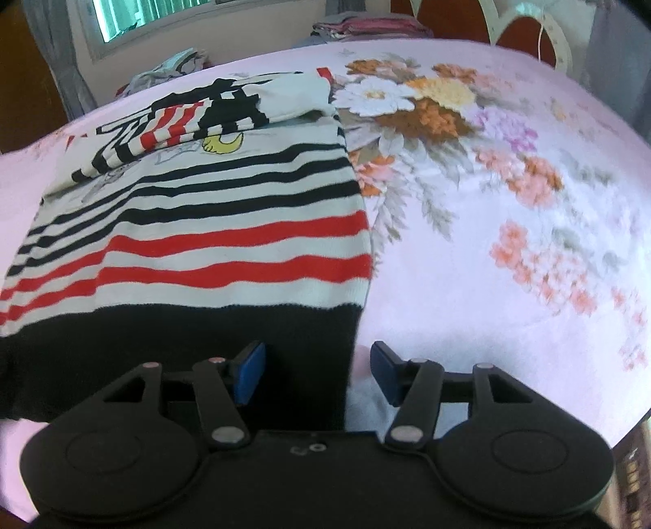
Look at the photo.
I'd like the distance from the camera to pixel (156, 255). 20.7 centimeters.
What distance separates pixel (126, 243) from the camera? 21.1 centimeters.
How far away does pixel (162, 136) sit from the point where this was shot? 31.0 centimeters.
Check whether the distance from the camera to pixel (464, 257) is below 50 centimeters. Yes.
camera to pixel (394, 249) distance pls 19.9 centimeters.
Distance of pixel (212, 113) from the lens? 34.0 centimeters.
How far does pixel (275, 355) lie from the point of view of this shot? 15.8 centimeters.
